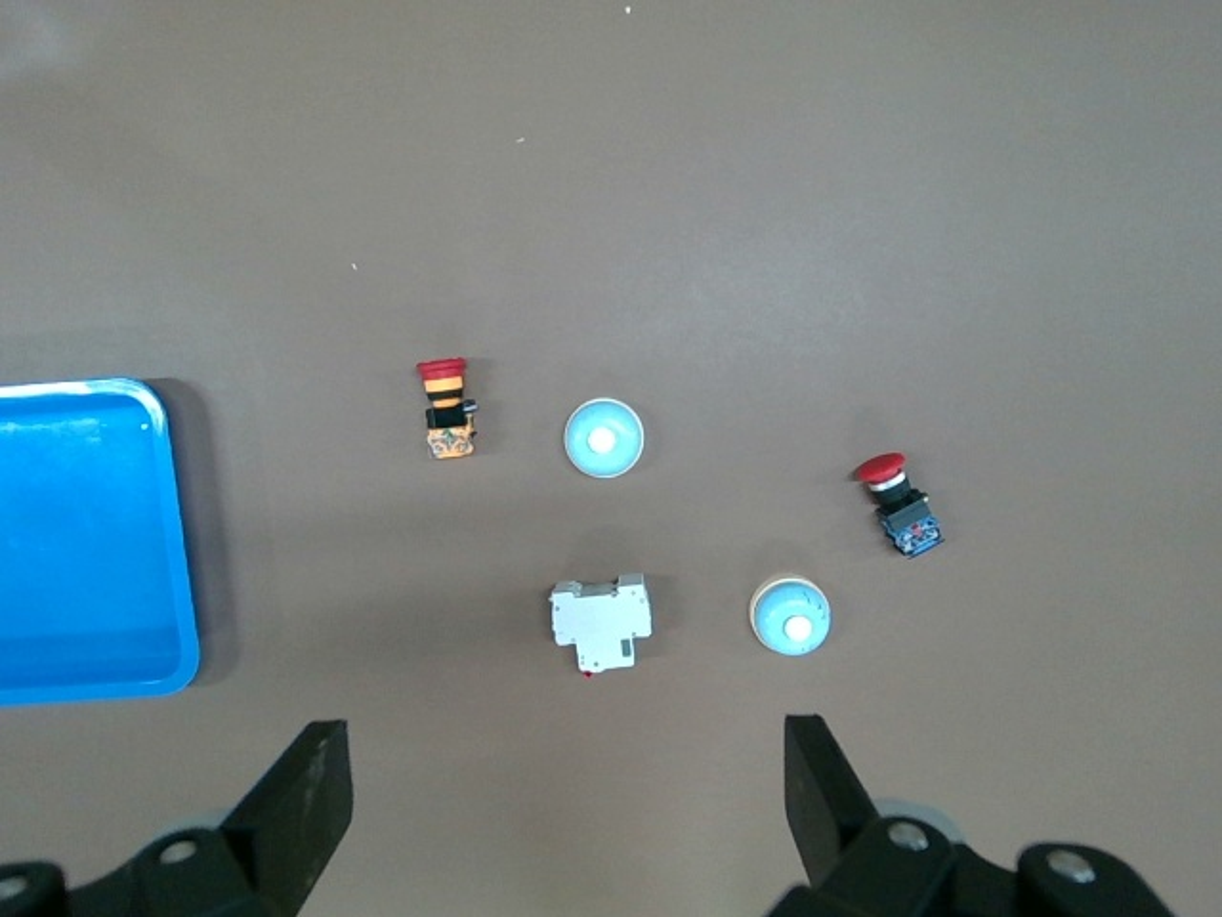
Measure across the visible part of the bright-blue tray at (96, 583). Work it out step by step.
Physical size: about 26.4 cm
Edges: (99, 381), (99, 698)
Apparent size = 698 - 381 = 317 px
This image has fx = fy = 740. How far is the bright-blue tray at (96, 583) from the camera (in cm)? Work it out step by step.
Distance = focal length * physical size / apparent size = 740 * 26.4 / 317 = 61.6 cm
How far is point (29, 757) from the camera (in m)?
0.649
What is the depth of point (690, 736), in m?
0.629
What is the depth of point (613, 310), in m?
0.589
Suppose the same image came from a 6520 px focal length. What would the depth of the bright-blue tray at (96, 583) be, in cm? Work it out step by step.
Distance = focal length * physical size / apparent size = 6520 * 26.4 / 317 = 543.0 cm
